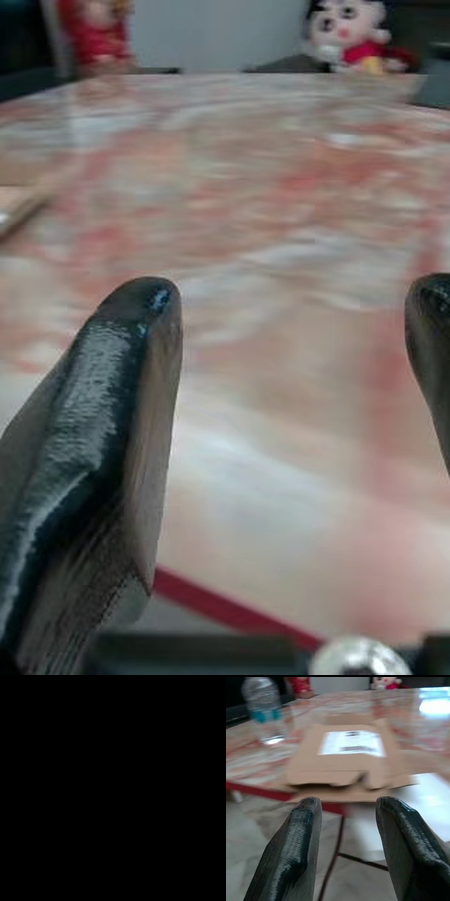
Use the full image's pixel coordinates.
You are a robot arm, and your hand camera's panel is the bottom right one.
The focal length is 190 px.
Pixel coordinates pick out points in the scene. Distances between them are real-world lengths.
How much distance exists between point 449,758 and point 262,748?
337 mm

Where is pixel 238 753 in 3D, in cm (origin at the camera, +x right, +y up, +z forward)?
(-19.9, 7.0, 37.4)

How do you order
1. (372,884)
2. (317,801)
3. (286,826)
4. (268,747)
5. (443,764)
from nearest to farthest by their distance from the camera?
1. (286,826)
2. (317,801)
3. (443,764)
4. (268,747)
5. (372,884)

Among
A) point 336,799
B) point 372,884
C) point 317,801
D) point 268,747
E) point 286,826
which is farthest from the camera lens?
point 372,884

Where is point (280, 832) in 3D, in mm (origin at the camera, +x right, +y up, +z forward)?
(-20, -15, 65)

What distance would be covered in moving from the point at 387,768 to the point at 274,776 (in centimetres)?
16.2

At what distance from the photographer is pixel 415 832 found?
0.066 m

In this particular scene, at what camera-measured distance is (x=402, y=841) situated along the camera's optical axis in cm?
6.7

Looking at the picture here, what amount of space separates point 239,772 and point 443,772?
30.3 centimetres

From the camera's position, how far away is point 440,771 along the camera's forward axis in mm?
255

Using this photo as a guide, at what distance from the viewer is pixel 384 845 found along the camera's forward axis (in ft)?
0.296

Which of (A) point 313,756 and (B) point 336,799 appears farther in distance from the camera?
(A) point 313,756

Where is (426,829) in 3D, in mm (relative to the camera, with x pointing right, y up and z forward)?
(32, -15, 69)

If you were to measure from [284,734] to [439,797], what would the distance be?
0.320m

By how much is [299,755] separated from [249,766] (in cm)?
9.4

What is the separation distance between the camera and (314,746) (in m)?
0.320

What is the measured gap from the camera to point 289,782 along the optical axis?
9.18 inches

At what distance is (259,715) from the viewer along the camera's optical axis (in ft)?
1.200

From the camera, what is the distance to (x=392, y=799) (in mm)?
89

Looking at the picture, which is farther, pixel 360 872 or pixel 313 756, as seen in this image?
pixel 360 872

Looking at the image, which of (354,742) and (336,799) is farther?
(354,742)

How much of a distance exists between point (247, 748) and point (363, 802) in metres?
0.304

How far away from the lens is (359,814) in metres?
0.197
